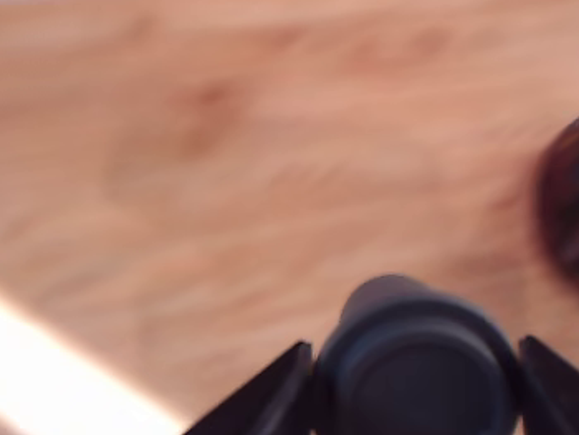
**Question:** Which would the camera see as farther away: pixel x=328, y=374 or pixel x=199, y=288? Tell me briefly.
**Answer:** Pixel x=199, y=288 is further.

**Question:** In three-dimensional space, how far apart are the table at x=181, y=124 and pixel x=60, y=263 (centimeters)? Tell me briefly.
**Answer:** About 4.9 cm, straight-line.

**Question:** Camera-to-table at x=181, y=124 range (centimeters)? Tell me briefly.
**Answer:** It's 21.3 cm away.

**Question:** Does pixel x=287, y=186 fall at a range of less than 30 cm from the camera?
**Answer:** yes

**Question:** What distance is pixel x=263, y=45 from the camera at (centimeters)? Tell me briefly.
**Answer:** Roughly 21.4 cm.

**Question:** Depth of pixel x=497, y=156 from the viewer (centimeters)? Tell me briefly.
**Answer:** I'd say 23.2 cm.

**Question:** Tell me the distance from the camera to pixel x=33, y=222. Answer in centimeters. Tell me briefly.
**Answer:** I'd say 21.0 cm.

